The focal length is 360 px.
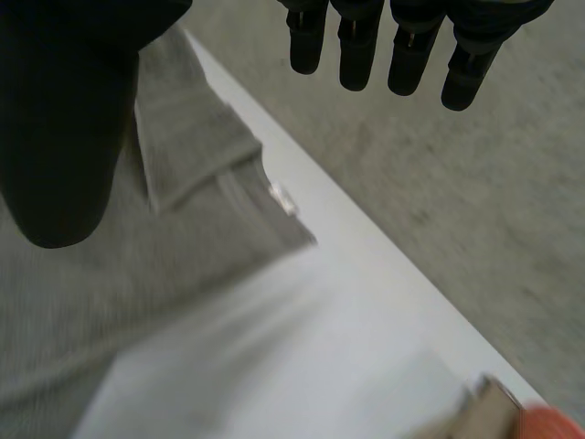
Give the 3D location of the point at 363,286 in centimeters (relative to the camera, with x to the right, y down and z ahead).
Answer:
(10.2, 9.7, 49.9)

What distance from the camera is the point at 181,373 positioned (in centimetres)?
27.3

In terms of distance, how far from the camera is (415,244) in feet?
2.173

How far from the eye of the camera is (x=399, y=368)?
414 millimetres

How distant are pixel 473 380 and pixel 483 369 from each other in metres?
0.054

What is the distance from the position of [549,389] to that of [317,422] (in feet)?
1.638

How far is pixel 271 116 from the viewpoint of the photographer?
78.4cm

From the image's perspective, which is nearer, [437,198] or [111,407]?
[111,407]

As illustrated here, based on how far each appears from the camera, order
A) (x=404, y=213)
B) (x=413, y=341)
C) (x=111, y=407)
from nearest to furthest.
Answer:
1. (x=111, y=407)
2. (x=413, y=341)
3. (x=404, y=213)

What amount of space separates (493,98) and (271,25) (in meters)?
0.459

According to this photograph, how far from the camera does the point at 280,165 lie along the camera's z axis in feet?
2.093

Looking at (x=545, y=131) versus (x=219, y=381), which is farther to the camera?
(x=545, y=131)

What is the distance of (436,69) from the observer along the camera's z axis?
0.596 meters

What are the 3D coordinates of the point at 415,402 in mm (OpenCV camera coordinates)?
(137, 202, 387)

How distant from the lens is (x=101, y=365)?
0.815 feet

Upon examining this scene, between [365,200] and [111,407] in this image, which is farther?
[365,200]

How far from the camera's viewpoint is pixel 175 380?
0.874 feet

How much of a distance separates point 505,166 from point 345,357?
16.13 inches

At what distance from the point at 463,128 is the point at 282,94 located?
1.194ft

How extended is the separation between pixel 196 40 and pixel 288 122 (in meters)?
0.330

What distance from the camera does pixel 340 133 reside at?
0.705 metres

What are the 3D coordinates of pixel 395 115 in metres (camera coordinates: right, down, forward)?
(0.190, -0.181, 0.644)

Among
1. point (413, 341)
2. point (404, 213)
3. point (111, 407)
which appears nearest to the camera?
point (111, 407)
